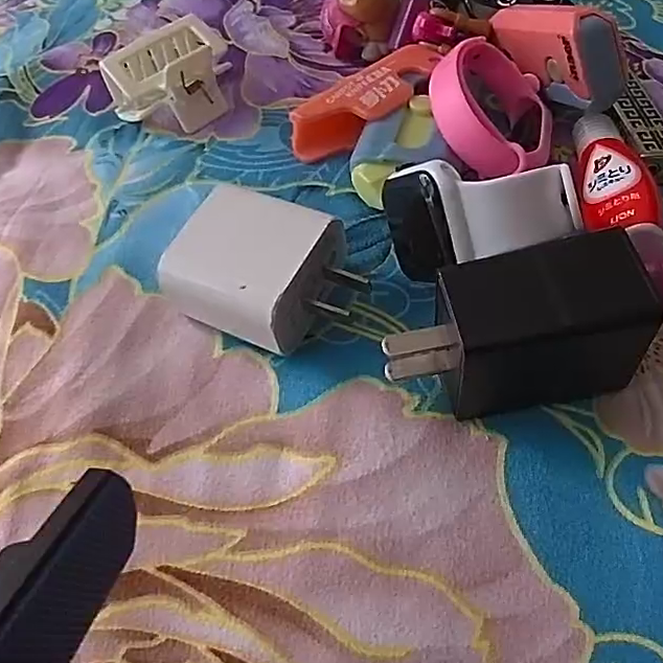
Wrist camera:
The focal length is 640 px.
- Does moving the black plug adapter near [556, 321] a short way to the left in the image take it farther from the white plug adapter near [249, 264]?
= no
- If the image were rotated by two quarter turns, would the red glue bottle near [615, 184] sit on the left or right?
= left
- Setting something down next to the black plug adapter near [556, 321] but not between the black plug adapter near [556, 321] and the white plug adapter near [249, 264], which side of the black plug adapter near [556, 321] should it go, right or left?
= right
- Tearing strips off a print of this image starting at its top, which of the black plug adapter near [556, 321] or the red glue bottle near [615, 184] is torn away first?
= the red glue bottle
